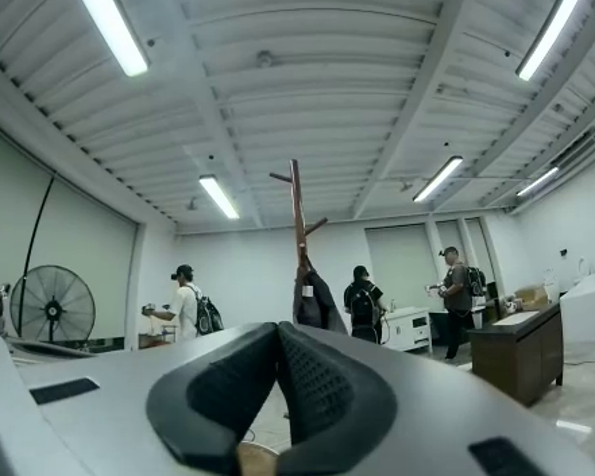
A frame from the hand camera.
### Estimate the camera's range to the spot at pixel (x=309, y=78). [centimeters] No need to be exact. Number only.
194

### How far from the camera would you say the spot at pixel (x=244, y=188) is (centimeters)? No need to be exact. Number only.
371

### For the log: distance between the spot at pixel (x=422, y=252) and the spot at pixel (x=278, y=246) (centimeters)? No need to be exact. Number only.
413

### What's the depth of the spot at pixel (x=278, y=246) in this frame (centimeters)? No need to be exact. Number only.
541

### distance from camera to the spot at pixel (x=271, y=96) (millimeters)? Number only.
2102

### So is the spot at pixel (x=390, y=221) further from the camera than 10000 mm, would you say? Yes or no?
No.

